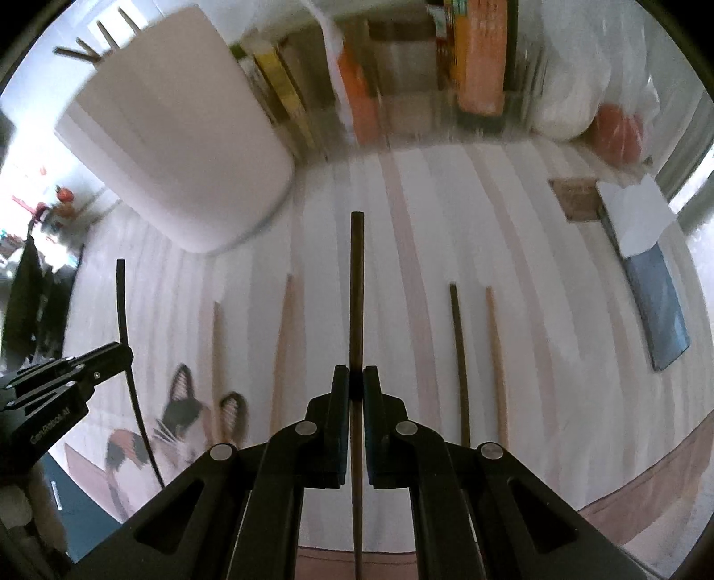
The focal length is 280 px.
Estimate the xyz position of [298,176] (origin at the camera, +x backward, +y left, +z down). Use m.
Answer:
(-0.263, 0.058, -0.134)

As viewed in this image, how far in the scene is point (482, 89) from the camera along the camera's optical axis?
0.575 ft

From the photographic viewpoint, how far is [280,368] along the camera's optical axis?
201 millimetres

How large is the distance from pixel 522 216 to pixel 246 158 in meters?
0.240

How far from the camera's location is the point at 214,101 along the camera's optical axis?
0.141 metres

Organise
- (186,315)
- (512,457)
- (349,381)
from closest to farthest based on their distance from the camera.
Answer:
(512,457)
(349,381)
(186,315)

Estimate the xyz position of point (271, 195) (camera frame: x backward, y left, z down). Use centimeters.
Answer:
(-23.7, 7.8, -10.2)

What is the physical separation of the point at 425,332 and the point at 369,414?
0.111m

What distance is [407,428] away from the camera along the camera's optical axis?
7.8 cm

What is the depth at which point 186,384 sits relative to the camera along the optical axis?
215mm

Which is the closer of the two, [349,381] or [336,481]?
[336,481]

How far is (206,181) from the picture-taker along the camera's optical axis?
0.181 meters

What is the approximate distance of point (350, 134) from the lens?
0.230 metres

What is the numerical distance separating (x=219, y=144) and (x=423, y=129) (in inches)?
7.35

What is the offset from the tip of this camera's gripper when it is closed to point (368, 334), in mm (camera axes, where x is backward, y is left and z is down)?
(-66, -9, -15)

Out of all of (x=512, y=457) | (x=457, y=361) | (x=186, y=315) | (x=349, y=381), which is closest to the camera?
(x=512, y=457)

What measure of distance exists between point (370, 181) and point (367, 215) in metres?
0.040

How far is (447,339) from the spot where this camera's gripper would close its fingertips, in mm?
83

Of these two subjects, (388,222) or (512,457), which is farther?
(388,222)

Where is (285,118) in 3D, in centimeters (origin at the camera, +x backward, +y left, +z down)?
(-20.6, 6.3, -17.0)

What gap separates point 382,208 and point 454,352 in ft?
0.437

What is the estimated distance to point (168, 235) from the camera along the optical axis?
22.4 centimetres

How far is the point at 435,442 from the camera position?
7.1cm

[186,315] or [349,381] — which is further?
[186,315]

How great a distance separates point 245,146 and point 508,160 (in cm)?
24.7

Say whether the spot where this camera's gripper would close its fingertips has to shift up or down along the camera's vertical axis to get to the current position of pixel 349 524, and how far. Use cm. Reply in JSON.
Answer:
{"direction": "down", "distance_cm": 12.2}

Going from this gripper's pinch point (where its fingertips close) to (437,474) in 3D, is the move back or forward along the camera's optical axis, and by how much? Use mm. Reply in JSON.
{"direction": "back", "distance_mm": 72}
